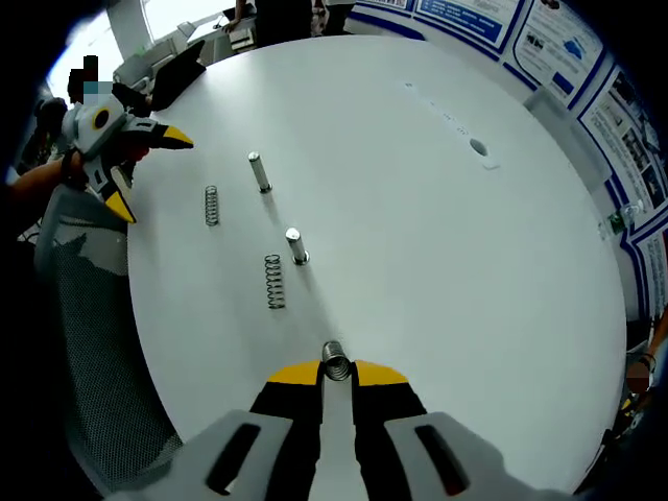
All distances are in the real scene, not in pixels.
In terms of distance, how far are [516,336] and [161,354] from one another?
17.18 inches

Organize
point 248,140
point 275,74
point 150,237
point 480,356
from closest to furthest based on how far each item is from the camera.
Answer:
1. point 480,356
2. point 150,237
3. point 248,140
4. point 275,74

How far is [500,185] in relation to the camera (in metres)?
0.28

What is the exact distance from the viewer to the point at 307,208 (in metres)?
0.24

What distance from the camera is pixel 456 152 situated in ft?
0.95

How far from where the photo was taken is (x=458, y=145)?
11.66 inches

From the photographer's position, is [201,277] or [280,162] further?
[280,162]

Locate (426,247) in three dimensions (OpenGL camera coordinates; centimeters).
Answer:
(9.8, 1.2, -23.3)

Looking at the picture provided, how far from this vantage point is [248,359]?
0.19 meters

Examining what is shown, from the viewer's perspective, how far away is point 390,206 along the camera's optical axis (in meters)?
0.25

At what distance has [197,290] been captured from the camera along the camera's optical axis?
0.20 m

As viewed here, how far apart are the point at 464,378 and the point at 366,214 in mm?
217

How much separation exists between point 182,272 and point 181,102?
1.503ft

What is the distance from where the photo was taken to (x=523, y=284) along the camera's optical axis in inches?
8.86

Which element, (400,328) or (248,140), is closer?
(400,328)

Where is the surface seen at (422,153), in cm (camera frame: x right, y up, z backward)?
(12.2, 15.3, -28.0)

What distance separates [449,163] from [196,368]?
1.386 feet

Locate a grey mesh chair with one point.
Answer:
(95, 346)
